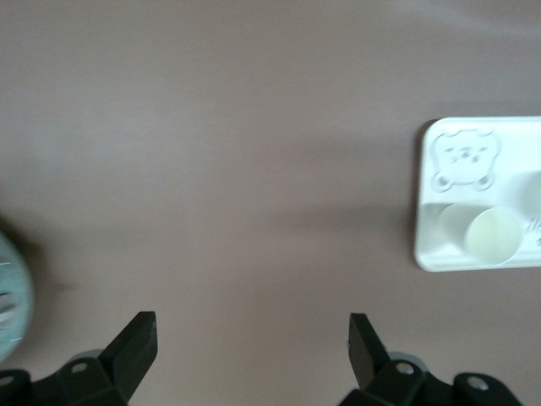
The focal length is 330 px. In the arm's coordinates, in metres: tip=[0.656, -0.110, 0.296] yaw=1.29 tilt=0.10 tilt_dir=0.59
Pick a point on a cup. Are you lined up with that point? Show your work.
Cup: at (489, 233)
Spot straight below the gripper: (249, 218)
Error right in the image ≈ 0.303 m
Error up in the image ≈ -0.015 m
Image right, in the arm's axes = (cos(yaw), sin(yaw)) = (cos(1.29), sin(1.29)) = (0.277, 0.961)
Image up, in the arm's axes = (-sin(yaw), cos(yaw)) = (-0.961, 0.277)
Move = error right × image right + error up × image up = 0.303 × (0.277, 0.961) + (-0.015) × (-0.961, 0.277) = (0.098, 0.287) m
New position = tip + move = (0.656, -0.110) + (0.098, 0.287) = (0.754, 0.177) m
Distance to move = √(0.098² + 0.287²) = 0.303 m
Lined up (within 0.02 m)? 0.303 ≥ 0.02, so no
